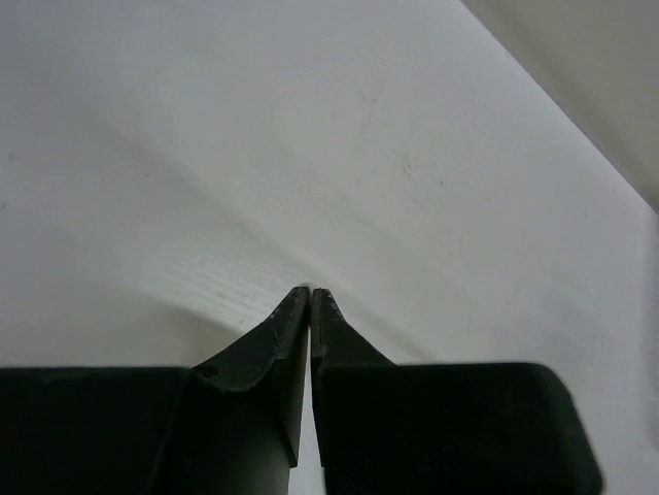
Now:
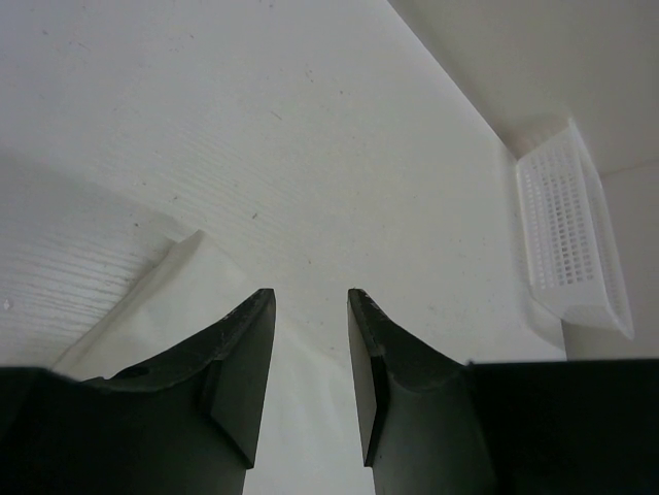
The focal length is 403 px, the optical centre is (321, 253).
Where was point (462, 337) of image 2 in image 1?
hidden
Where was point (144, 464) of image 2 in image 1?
on the gripper
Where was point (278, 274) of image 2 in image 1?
hidden
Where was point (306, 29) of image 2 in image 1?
[412, 117]
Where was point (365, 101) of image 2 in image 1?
[470, 188]
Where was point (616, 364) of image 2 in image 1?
on the gripper
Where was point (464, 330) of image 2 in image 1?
hidden
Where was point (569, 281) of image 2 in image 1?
out of view
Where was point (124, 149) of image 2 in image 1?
[201, 274]
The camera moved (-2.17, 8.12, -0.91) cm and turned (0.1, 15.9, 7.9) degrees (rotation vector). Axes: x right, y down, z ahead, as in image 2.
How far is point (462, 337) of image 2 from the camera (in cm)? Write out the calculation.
Match in image 1: hidden, so can't triangulate
Depth by eye ≈ 44.2 cm
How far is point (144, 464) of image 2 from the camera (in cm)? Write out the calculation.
Match in image 1: it moves with the camera, so can't triangulate
Depth by eye ≈ 5.5 cm
